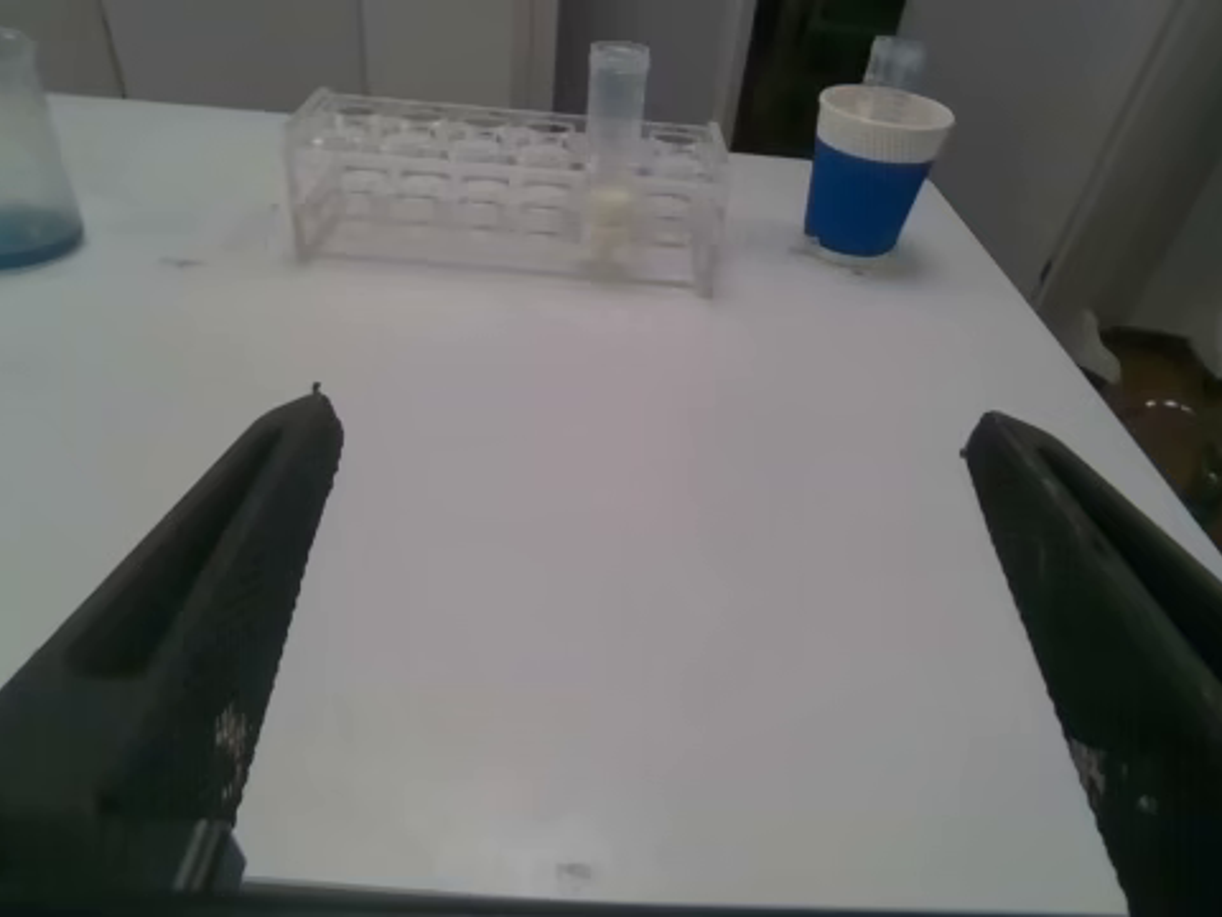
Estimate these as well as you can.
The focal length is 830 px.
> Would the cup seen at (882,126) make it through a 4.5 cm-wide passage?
no
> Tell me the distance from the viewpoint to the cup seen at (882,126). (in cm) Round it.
about 45 cm
